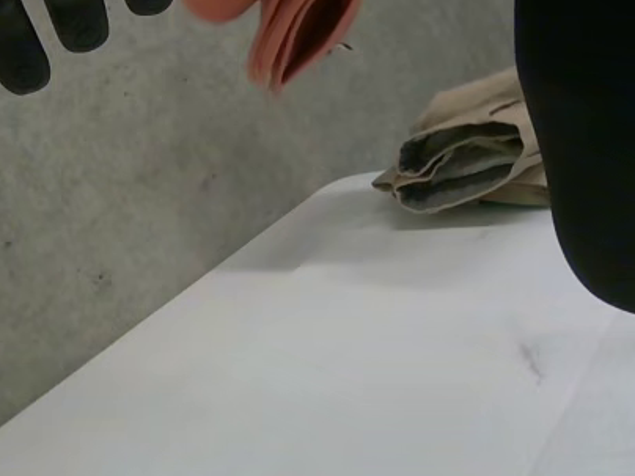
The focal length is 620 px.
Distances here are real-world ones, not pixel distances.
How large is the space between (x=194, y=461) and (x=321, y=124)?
683 millimetres

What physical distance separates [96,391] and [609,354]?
48.0cm

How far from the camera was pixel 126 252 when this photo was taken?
76.3cm

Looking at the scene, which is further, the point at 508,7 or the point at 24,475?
the point at 508,7

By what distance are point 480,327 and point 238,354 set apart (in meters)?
0.229

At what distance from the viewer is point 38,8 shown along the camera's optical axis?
2.245ft

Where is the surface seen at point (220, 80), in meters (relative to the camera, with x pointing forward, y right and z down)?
(0.879, -0.140, -0.228)

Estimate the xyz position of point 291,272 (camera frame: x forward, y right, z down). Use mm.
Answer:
(720, -31, 40)

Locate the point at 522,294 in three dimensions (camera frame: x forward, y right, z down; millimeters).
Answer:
(490, 157, 43)

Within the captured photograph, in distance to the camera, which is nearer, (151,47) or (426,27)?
(151,47)

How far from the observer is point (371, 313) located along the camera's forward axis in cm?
55.3

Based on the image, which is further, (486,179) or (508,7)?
(508,7)

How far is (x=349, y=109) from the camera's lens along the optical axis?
1080 mm

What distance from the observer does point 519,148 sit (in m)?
0.574

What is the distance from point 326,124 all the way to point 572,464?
0.778 m

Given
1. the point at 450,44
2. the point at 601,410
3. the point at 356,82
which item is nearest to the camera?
the point at 601,410

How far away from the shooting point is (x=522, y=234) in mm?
580

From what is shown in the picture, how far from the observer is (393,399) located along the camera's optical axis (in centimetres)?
43.0

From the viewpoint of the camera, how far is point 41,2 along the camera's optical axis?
0.685m

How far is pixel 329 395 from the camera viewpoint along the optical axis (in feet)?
1.522

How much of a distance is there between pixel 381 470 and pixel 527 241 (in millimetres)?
278

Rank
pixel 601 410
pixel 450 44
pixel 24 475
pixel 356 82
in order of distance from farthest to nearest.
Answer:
pixel 450 44 > pixel 356 82 > pixel 24 475 > pixel 601 410

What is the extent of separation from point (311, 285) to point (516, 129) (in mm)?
254
